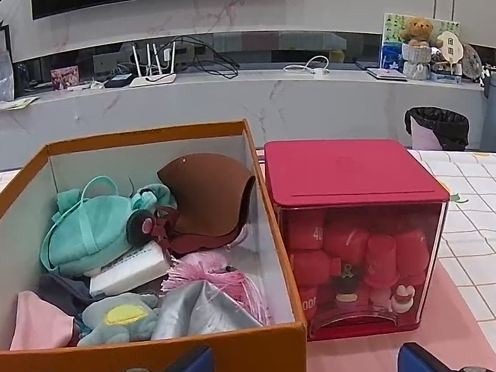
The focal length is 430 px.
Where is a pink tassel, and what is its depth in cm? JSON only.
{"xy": [206, 264], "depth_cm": 33.2}
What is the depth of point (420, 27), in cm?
168.7
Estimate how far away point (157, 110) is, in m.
1.620
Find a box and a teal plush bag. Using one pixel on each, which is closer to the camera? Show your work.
Box: pixel (362, 212), depth ~ 27.1 cm
Teal plush bag: pixel (86, 238), depth ~ 31.7 cm
Compare the depths: 27.1 < 31.7
Answer: box
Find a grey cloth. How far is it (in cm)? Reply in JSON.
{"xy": [197, 308], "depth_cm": 27.8}
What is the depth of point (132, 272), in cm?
30.9
